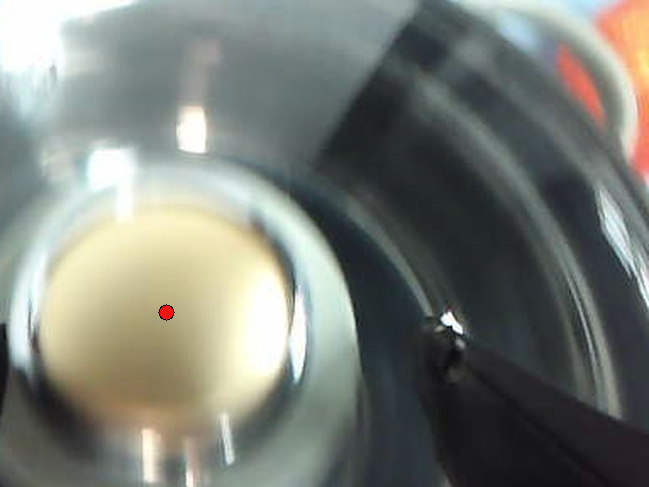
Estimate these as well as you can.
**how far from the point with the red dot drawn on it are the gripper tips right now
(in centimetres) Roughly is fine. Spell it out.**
two centimetres

